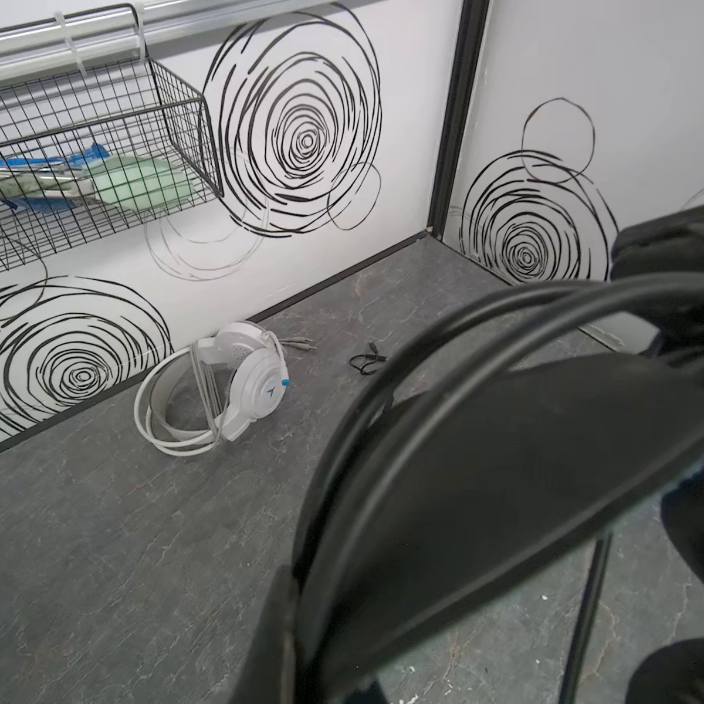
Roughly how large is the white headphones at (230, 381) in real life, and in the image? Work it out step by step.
Real size ≈ 24.3 cm
Opposite edges: (140, 432), (283, 352)
Size in the image = √((283 − 140)² + (432 − 352)²) = 164 px
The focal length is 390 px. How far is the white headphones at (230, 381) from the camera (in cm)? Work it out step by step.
Depth = focal length × real size / size in the image = 390 × 24.3 / 164 = 57.8 cm
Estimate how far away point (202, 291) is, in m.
0.679
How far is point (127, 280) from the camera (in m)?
0.601
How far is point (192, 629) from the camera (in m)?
0.423
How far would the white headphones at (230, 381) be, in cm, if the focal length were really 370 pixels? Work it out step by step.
Depth = focal length × real size / size in the image = 370 × 24.3 / 164 = 54.8 cm
